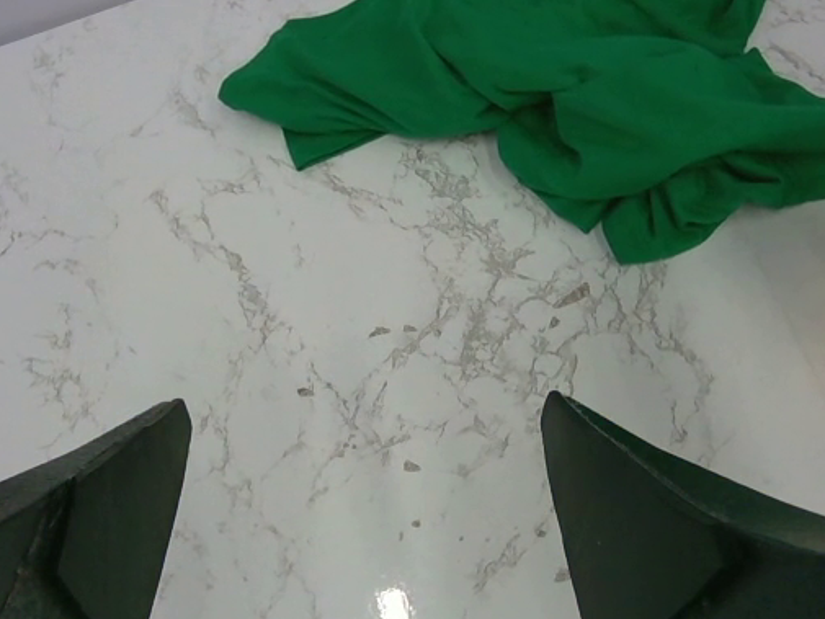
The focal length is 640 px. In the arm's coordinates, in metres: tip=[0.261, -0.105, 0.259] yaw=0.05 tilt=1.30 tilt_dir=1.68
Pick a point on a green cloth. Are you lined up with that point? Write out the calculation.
Green cloth: at (616, 84)
Going straight down, the gripper lands at: (449, 538)
Offset right in the image: about 0.117 m
Offset up in the image: about 0.244 m
Image right, in the arm's axes = (cos(yaw), sin(yaw)) = (cos(0.05), sin(0.05)) = (0.999, 0.050)
Image up, in the arm's axes = (-sin(yaw), cos(yaw)) = (-0.050, 0.999)
Move = offset right * image right + offset up * image up = 0.117 * (0.999, 0.050) + 0.244 * (-0.050, 0.999) = (0.105, 0.250) m
Target = tip + move = (0.261, -0.105) + (0.105, 0.250) = (0.366, 0.145) m
Distance to move = sqrt(0.105^2 + 0.250^2) = 0.271 m
Lined up (within 0.02 m)? 0.271 >= 0.02, so no
